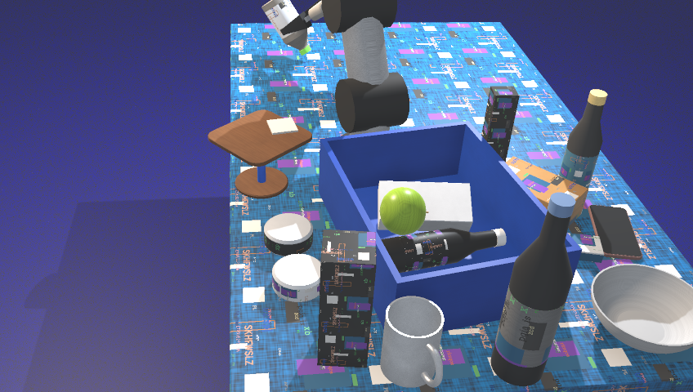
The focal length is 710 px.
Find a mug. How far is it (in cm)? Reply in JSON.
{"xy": [411, 352], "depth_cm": 95.5}
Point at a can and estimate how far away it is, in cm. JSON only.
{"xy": [288, 234], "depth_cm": 120.4}
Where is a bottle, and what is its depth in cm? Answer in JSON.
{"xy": [439, 247], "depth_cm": 116.7}
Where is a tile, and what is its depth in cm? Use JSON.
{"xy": [282, 126], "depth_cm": 134.0}
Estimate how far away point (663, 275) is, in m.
1.140
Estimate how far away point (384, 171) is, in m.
1.376
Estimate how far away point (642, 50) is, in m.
3.619
